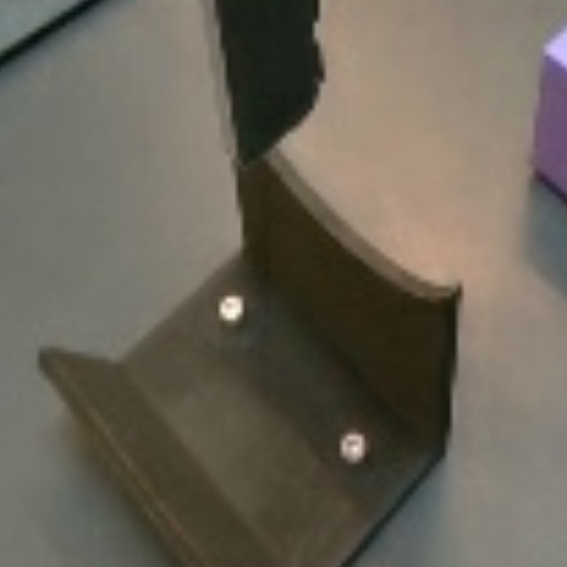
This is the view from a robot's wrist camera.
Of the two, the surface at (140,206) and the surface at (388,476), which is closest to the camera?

The surface at (388,476)

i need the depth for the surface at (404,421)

About 13.5 in

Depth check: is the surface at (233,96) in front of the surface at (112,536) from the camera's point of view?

Yes

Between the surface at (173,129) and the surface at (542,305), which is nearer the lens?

The surface at (542,305)

